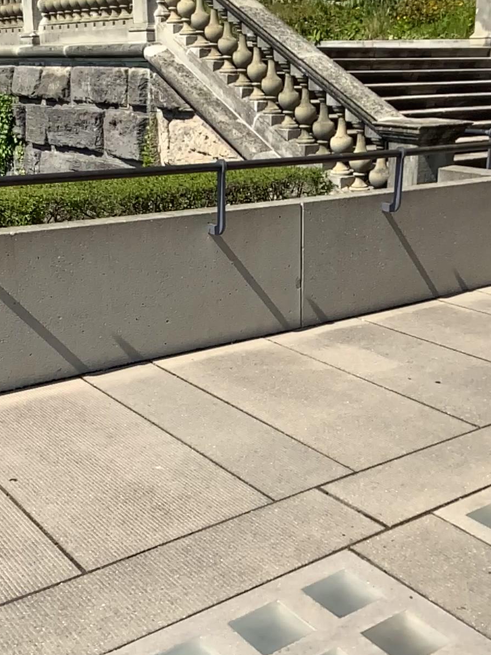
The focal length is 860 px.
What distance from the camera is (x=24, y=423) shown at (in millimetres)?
3886

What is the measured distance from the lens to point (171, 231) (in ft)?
15.4

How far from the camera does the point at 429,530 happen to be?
2.97m

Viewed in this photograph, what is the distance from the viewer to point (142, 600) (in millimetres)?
2609

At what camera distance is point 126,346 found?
4.62 m

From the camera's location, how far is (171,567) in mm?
2779

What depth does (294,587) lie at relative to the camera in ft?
8.67

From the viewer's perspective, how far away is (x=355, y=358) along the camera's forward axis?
4.69m

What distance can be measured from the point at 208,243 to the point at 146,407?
1.16m

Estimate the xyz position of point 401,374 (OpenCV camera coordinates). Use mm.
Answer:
(801, 244, 4430)

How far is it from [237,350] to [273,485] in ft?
5.29

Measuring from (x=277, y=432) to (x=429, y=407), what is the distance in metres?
0.76

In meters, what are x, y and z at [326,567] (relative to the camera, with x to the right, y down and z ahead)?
(0.26, 0.76, 2.75)

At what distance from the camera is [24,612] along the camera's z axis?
256cm

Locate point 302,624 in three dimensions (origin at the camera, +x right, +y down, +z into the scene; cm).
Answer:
(16, 84, 246)
